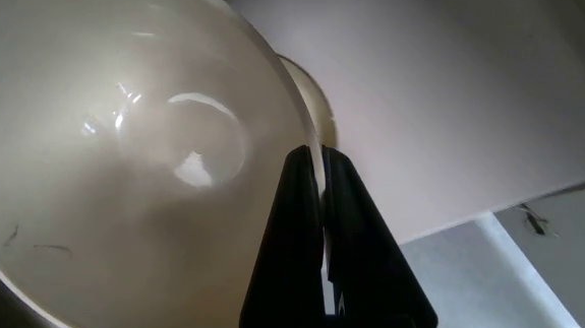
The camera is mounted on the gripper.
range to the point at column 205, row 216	176 millimetres
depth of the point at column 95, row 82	158 millimetres
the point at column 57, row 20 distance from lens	135 millimetres
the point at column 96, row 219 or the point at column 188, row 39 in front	The point at column 188, row 39
